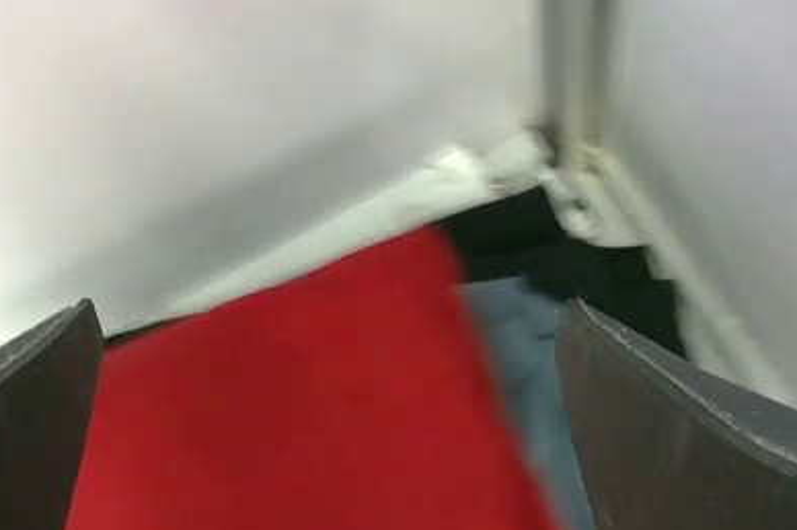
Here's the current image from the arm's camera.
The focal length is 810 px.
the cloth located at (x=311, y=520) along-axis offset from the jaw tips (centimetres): 2.4
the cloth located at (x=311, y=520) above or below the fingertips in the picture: below
